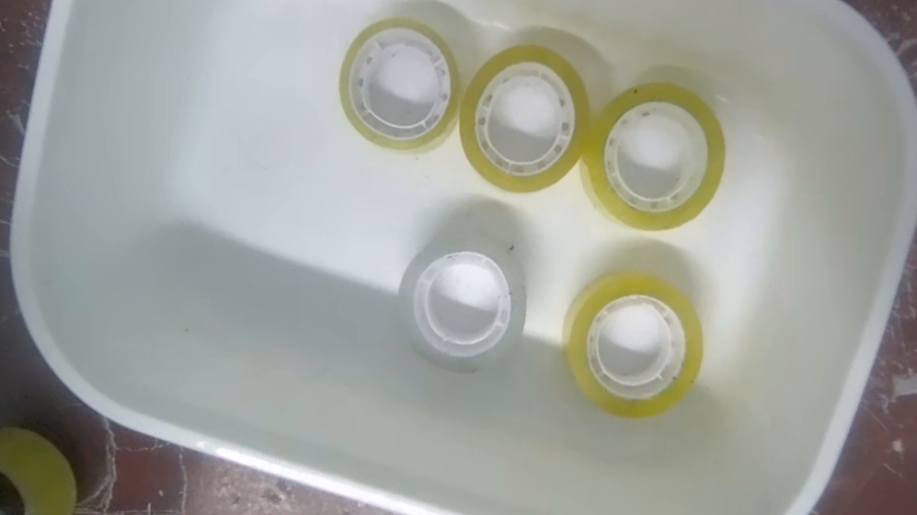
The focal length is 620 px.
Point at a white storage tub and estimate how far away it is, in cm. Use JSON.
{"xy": [220, 233], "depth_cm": 23.9}
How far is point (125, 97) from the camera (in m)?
0.199
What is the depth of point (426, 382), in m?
0.240
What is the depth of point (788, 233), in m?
0.223
